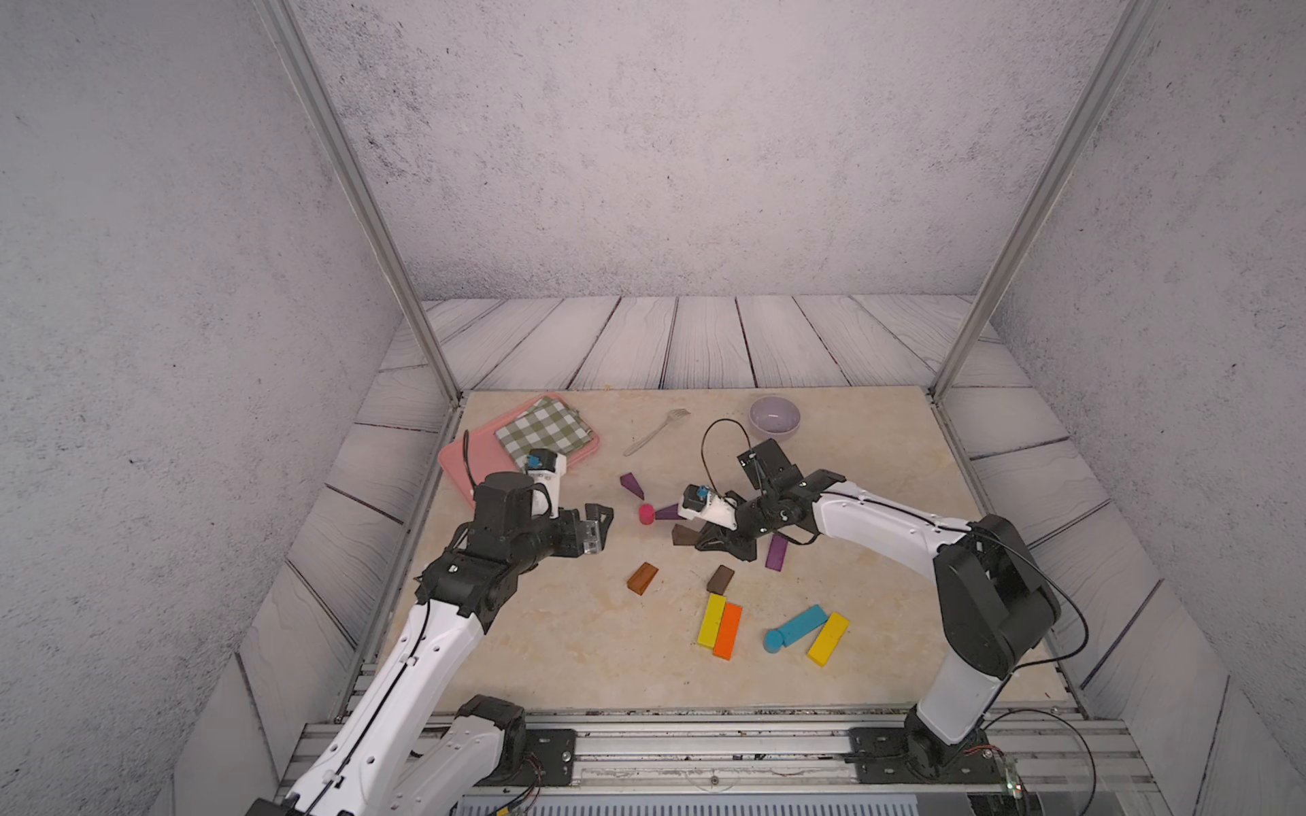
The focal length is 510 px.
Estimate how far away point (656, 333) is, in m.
1.154
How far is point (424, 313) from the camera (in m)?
1.098
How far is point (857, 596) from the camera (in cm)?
90.8
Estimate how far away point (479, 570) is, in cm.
53.7
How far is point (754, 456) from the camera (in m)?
0.743
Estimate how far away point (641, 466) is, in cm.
109.7
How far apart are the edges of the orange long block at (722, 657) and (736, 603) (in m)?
0.090
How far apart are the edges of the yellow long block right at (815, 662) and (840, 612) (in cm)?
9.3
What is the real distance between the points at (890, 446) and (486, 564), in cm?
89.8
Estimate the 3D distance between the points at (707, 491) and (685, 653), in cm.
29.2
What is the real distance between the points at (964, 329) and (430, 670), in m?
1.171
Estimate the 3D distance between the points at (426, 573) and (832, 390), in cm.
99.4
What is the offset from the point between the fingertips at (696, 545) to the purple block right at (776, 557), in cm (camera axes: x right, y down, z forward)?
15.2, 4.2, 8.7
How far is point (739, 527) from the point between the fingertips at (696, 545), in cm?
11.0
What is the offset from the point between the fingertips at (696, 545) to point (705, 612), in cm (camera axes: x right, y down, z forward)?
1.6, 11.8, 1.9
